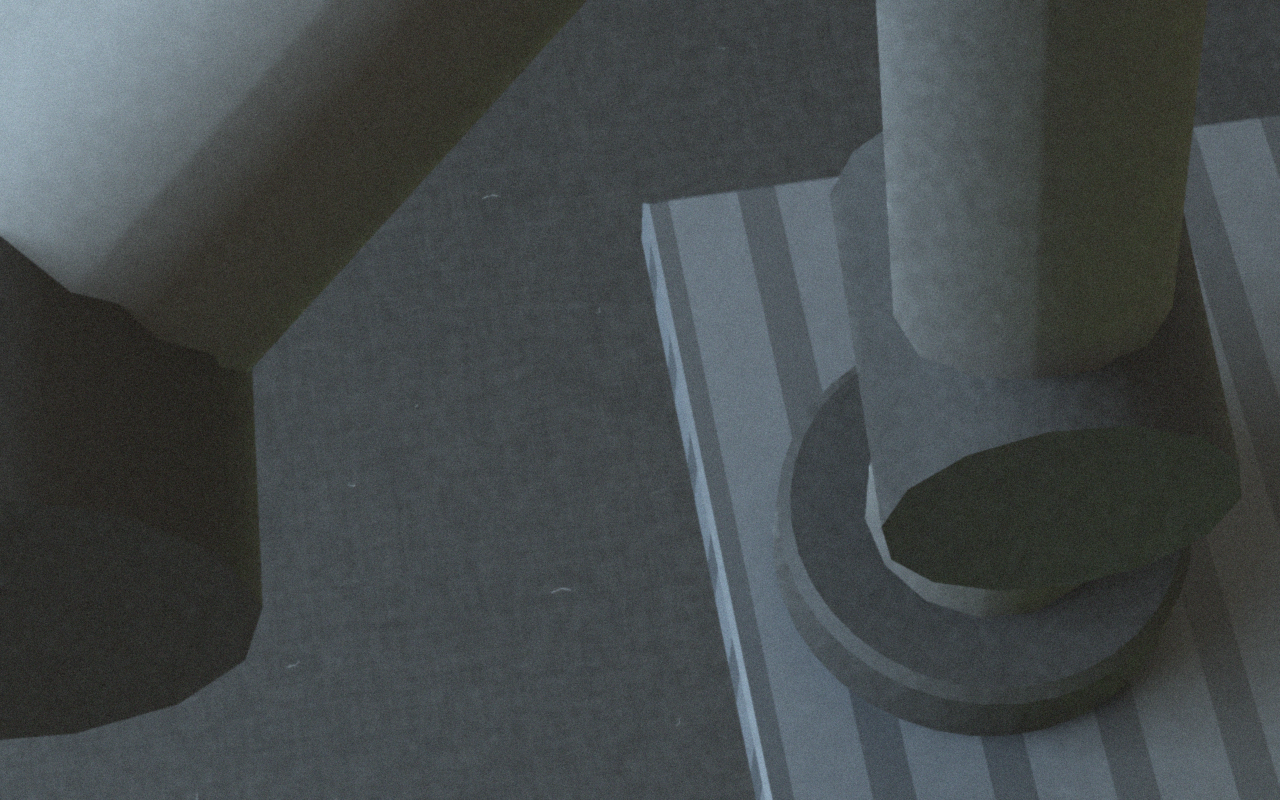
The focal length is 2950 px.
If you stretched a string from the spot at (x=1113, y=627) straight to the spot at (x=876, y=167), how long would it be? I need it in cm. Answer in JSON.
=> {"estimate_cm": 18.5}
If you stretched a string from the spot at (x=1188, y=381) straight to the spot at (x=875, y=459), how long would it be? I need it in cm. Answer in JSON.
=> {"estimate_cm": 9.3}
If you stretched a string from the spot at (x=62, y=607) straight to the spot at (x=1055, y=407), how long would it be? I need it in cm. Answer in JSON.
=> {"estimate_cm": 35.8}
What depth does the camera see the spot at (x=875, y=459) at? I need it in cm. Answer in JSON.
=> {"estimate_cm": 85.4}
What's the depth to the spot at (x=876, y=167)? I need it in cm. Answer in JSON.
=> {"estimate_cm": 87.2}
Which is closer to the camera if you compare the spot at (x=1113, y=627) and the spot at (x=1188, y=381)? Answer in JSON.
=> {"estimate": "spot at (x=1188, y=381)"}
